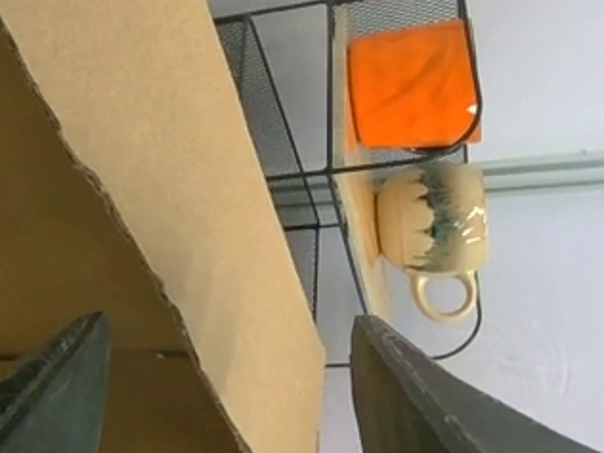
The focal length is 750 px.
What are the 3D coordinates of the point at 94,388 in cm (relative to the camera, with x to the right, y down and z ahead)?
(-3.5, 2.7, 12.3)

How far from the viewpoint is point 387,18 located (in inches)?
21.50

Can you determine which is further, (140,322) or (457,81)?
(457,81)

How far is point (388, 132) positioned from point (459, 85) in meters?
0.059

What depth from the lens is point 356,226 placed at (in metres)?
0.515

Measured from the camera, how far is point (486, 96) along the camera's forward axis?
747 millimetres

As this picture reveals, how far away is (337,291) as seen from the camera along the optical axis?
0.765m

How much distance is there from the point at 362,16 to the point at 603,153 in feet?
1.270

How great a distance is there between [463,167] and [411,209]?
5.9cm

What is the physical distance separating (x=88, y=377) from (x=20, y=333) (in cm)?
16.2

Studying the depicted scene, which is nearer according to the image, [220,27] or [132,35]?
[132,35]

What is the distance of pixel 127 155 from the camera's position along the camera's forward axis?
0.380ft

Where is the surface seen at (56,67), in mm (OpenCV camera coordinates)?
(-33, -21, 97)

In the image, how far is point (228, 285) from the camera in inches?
6.42

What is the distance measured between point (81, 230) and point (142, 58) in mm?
101

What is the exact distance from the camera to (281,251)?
203mm

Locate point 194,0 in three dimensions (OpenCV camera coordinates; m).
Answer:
(-0.020, -0.042, 0.139)

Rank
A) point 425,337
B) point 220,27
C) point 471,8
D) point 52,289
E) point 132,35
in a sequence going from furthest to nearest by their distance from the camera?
1. point 425,337
2. point 471,8
3. point 220,27
4. point 52,289
5. point 132,35

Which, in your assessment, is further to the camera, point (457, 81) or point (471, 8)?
point (471, 8)

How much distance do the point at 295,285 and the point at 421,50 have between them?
0.333 meters

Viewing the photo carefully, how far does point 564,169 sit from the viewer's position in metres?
0.814

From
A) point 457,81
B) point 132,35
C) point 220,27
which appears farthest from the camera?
point 220,27

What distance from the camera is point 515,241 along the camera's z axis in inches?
31.63
